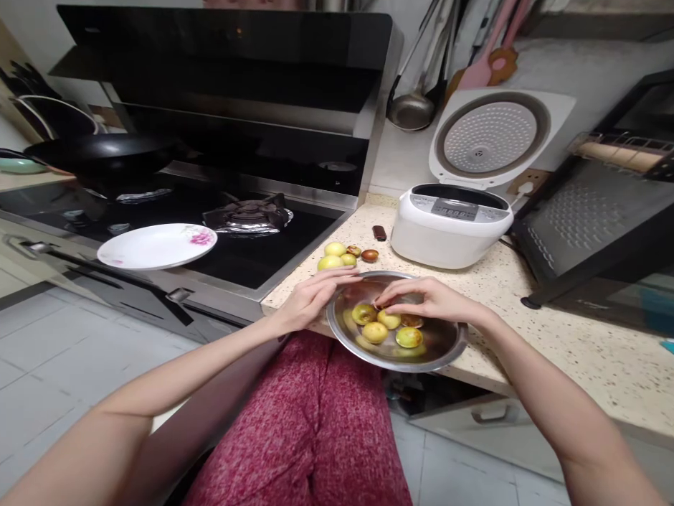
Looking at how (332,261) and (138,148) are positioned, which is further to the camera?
(138,148)

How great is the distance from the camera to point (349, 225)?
64.4 cm

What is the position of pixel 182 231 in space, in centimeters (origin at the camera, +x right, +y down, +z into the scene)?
(-35.3, -6.6, 53.5)

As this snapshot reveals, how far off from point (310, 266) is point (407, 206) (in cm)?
25.2

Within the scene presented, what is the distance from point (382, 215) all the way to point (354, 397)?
614mm

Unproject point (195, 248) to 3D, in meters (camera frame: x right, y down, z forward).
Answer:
(-0.301, -0.014, 0.496)

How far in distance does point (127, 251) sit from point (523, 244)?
90.2 centimetres

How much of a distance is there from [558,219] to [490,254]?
168mm

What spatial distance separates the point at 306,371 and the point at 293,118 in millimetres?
897

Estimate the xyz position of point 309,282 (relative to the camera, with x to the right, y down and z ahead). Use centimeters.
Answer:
(-4.1, 5.8, 34.2)

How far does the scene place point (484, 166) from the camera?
1.753 ft

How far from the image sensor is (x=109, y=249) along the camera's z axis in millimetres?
446

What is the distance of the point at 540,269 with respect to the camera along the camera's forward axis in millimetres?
455

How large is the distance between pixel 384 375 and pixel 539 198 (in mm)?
869

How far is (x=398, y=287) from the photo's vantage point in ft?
1.043

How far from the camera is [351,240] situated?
1.882ft

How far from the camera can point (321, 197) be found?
875mm

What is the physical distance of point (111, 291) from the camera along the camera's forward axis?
115.1 centimetres

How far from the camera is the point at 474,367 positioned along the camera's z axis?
1.026 ft
